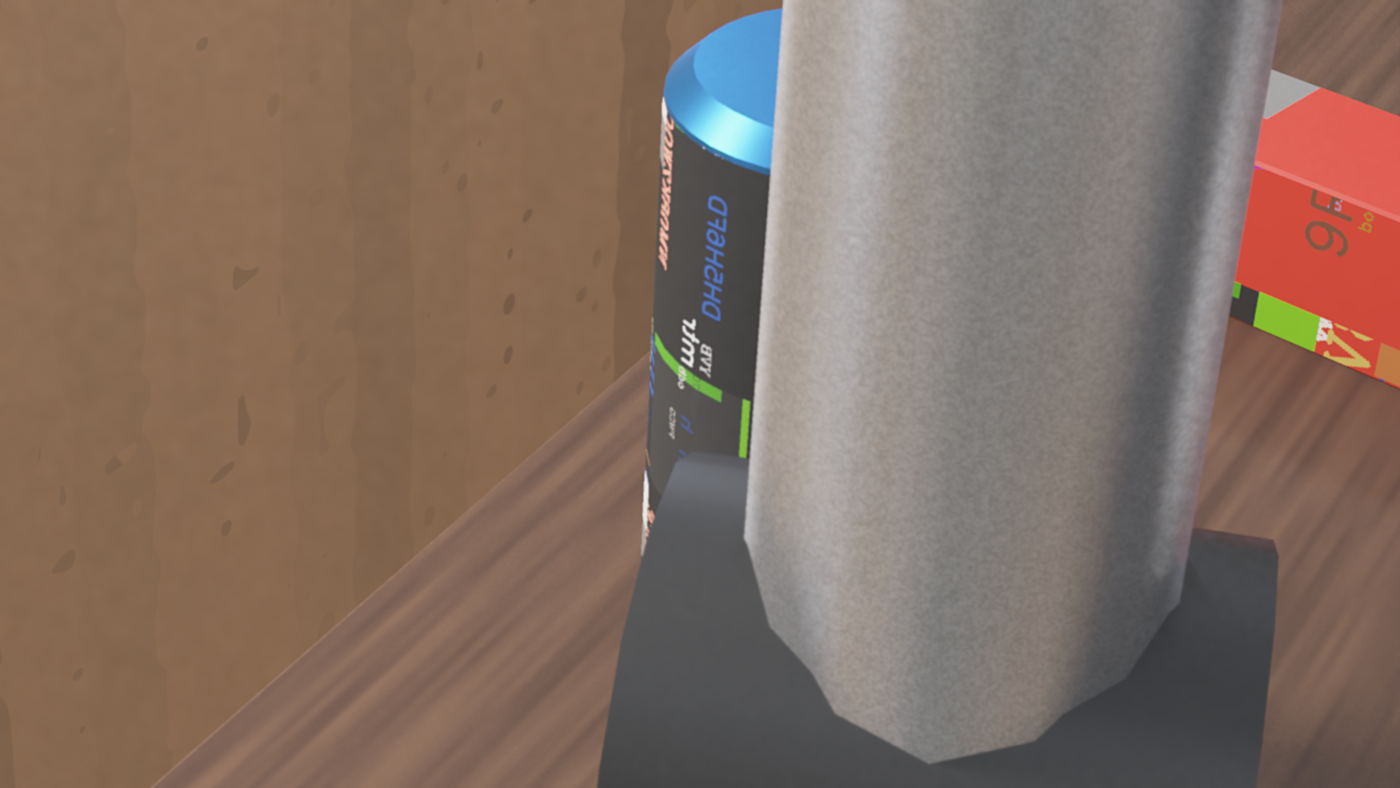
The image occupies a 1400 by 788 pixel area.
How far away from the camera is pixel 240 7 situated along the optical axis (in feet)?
3.084

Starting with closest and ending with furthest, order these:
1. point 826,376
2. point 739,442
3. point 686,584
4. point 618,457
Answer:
point 826,376 < point 686,584 < point 739,442 < point 618,457

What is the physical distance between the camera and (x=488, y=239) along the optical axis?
1143mm

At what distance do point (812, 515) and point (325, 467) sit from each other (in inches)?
31.29

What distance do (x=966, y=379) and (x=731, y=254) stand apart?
116 millimetres

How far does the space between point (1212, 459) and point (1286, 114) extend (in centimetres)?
9.2

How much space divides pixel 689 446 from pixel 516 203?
747mm

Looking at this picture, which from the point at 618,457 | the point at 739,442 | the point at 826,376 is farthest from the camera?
the point at 618,457

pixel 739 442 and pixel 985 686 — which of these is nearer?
pixel 985 686

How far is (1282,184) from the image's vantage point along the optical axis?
0.595m

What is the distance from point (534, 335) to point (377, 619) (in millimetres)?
698

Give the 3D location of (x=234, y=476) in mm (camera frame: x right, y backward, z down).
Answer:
(-169, -1024, 30)

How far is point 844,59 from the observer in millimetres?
275

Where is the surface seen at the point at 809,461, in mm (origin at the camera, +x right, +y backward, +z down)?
(12, -299, 7)

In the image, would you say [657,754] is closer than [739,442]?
Yes

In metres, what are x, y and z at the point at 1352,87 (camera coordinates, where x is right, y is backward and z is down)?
(0.167, -0.722, -0.078)

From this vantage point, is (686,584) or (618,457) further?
(618,457)

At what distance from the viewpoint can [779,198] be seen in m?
0.294

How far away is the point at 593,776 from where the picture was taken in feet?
1.561

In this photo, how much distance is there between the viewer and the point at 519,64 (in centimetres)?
112.2

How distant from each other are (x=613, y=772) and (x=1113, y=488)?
64 millimetres

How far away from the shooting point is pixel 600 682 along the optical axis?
0.498 metres

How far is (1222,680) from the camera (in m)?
0.308
